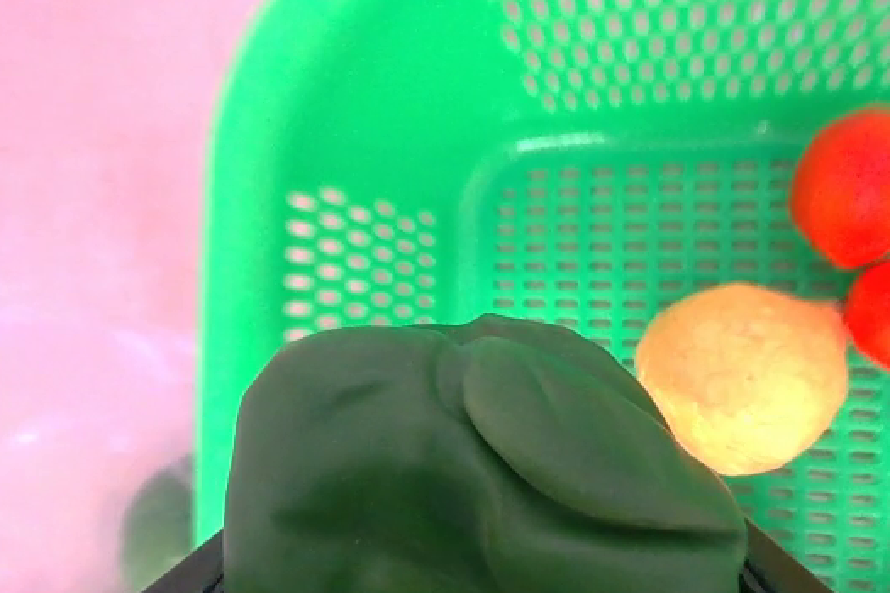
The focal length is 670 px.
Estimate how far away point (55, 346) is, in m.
0.309
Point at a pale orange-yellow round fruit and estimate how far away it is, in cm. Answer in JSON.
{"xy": [741, 376], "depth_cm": 16.5}
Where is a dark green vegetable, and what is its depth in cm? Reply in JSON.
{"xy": [470, 544], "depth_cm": 6.9}
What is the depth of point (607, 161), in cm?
23.1
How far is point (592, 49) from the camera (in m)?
0.192
